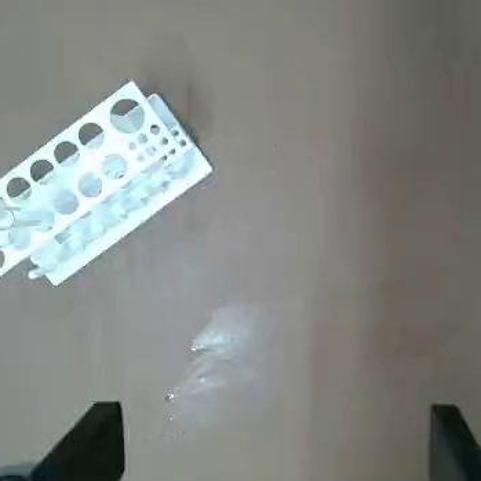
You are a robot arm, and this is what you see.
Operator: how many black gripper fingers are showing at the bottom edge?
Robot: Two fingers.
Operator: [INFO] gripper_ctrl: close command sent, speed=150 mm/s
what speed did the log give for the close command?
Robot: The log gave a speed of 150 mm/s.
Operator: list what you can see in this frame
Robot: A white test tube rack on a brownish surface, a shiny glare patch, and two black gripper fingers.
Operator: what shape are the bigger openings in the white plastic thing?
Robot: The bigger openings are round.
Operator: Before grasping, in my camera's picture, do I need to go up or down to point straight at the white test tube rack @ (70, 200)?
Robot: Up
